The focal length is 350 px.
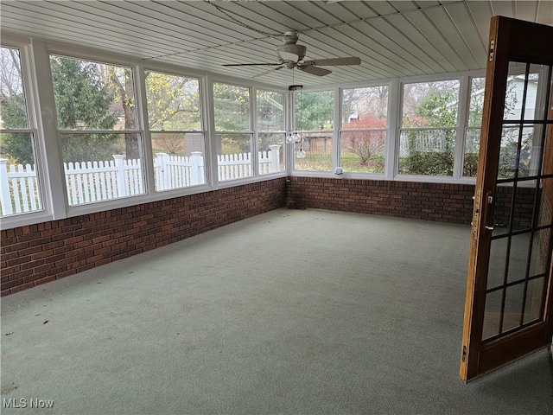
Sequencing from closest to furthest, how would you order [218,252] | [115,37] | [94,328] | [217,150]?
[94,328] → [115,37] → [218,252] → [217,150]

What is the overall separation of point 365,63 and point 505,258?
3711mm

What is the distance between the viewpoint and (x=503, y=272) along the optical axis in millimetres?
2326

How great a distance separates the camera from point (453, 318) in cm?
300

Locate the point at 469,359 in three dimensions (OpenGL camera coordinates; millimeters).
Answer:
(1203, -945, -2209)

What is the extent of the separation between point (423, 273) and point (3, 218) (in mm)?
4445

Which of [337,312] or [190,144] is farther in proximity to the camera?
[190,144]

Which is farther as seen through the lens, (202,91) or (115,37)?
(202,91)

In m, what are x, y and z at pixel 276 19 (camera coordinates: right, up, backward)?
(0.00, 1.62, -3.07)

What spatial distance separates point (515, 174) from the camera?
2.17 meters

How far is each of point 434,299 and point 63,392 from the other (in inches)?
120

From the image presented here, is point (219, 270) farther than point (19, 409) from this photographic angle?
Yes

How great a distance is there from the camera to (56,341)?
8.96ft

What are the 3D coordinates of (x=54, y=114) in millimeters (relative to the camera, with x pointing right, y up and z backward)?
(-2429, 1018, -3887)

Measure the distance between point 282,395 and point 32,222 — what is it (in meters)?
3.22

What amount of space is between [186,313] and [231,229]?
2955 mm

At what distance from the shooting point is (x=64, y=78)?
13.1ft

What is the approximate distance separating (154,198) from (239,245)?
4.55 feet

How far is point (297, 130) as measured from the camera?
7852 millimetres

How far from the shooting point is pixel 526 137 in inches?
86.3

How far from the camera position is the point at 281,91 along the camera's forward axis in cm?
747

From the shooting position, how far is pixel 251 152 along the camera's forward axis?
6938mm

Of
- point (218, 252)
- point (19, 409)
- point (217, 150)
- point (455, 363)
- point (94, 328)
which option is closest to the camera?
point (19, 409)
